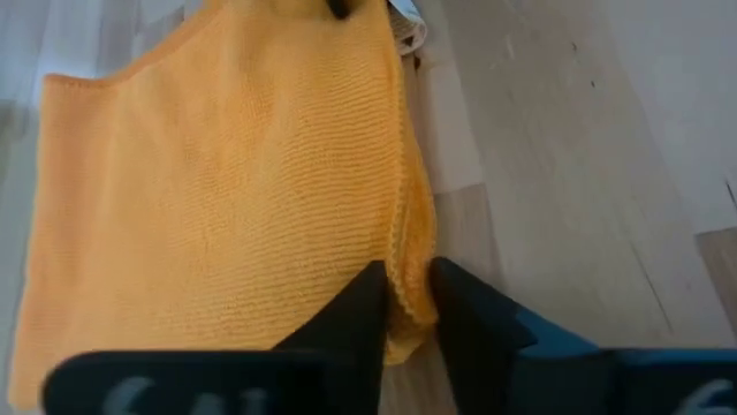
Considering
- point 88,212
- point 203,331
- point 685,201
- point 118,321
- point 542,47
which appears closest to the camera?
point 685,201

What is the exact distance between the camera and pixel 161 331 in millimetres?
141

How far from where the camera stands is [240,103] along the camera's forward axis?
0.153m

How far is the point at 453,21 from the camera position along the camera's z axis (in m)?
0.117

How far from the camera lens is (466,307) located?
75 millimetres

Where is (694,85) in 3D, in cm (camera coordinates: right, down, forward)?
(7.4, -2.9, 8.4)

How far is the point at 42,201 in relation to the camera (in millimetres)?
191

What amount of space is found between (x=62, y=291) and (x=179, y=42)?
134mm

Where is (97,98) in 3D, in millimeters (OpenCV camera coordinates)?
(-148, -61, 199)

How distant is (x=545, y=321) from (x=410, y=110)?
78 millimetres

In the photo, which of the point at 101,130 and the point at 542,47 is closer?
the point at 542,47

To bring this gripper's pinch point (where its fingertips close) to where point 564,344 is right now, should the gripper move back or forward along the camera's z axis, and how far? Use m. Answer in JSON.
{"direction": "back", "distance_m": 0.050}

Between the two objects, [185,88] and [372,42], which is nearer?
[372,42]

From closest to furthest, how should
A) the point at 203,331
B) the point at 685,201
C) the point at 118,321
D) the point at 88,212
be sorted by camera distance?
1. the point at 685,201
2. the point at 203,331
3. the point at 118,321
4. the point at 88,212

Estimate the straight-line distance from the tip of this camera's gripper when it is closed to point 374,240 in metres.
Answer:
0.014

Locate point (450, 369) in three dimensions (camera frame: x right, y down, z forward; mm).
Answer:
(18, 37, 87)

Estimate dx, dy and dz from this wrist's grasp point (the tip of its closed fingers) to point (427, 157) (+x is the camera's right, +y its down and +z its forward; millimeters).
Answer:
(7, -36, 5)

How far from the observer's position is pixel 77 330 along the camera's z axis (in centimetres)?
16.8

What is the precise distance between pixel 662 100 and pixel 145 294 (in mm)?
183

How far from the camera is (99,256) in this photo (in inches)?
6.86

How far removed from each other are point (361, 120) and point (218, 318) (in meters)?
0.084

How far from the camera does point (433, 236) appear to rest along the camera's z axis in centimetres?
10.8

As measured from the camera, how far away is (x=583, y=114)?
0.309 ft

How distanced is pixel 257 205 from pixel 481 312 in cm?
9.1

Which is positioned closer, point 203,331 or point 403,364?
point 403,364

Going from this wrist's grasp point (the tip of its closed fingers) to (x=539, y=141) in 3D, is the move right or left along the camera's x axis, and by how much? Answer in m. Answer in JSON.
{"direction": "right", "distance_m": 0.034}
